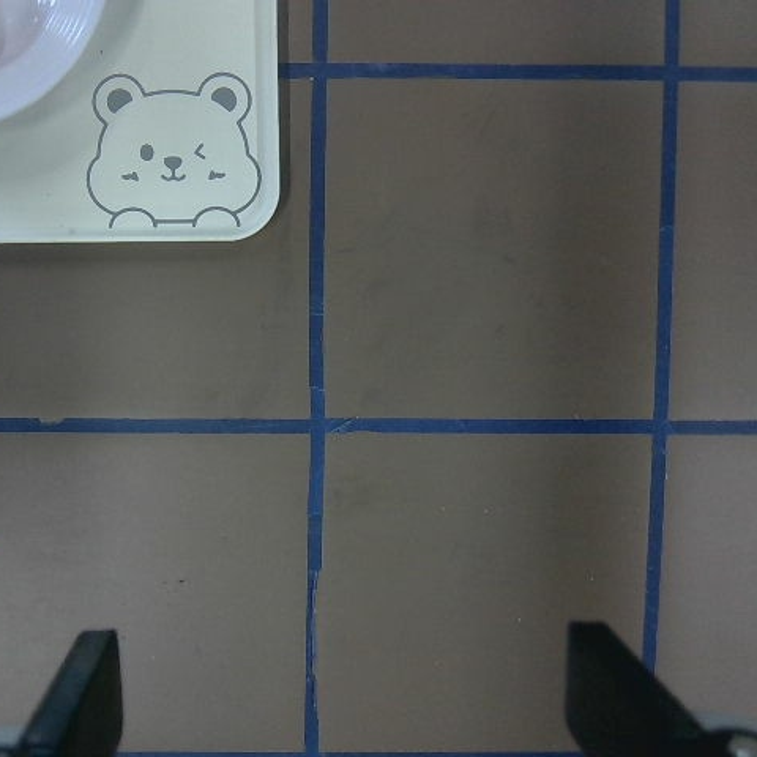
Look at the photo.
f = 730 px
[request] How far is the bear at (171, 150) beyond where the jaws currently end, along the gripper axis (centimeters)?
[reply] approximately 35 centimeters
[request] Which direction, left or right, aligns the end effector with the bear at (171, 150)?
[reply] left
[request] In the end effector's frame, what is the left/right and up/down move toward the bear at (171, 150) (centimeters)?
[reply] left 9 centimeters, up 17 centimeters
